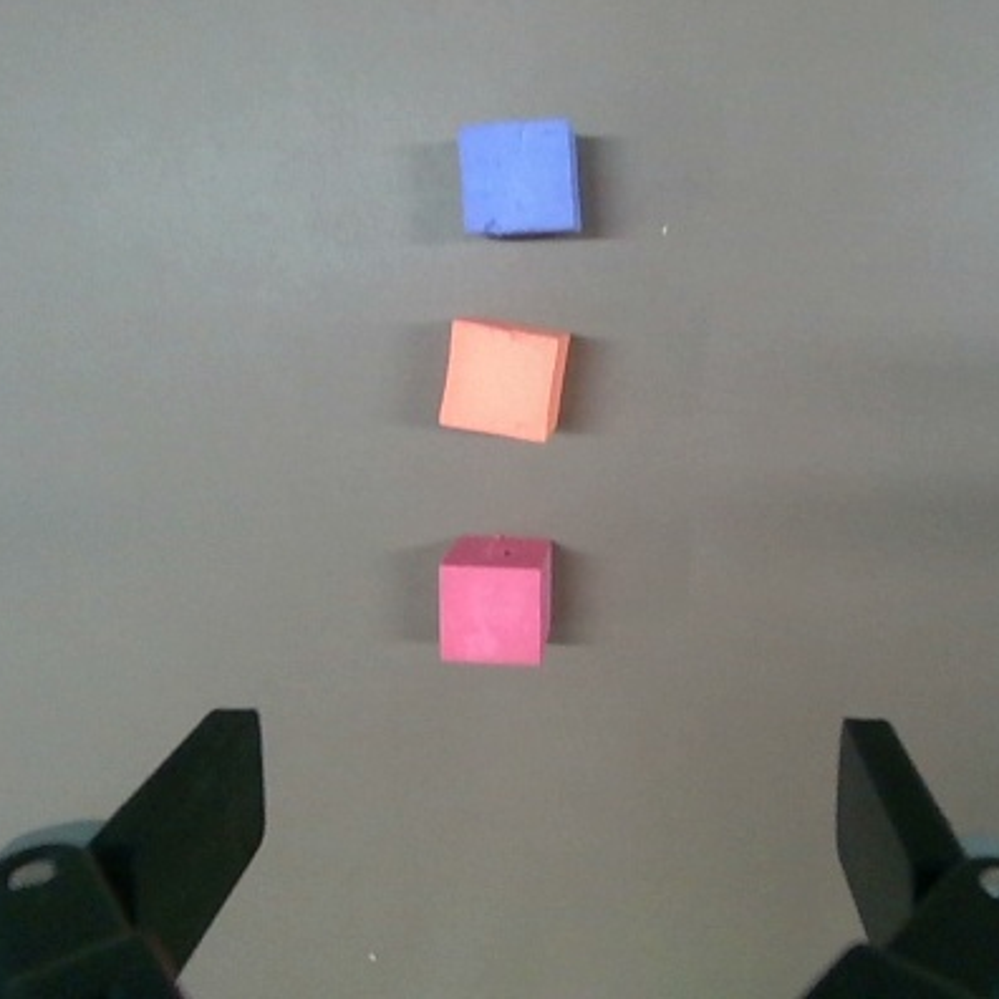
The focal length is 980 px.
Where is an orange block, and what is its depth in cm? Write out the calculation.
Pixel: (508, 369)
Edges: (448, 372), (560, 388)
Size in pixels = √((560 − 448)² + (388 − 372)²) = 113 px
Real size ≈ 6.4 cm
Depth = focal length × real size / size in pixels = 980 × 6.4 / 113 = 55.5 cm
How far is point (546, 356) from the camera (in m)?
0.550
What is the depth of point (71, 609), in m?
0.639
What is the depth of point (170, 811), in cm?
12.0
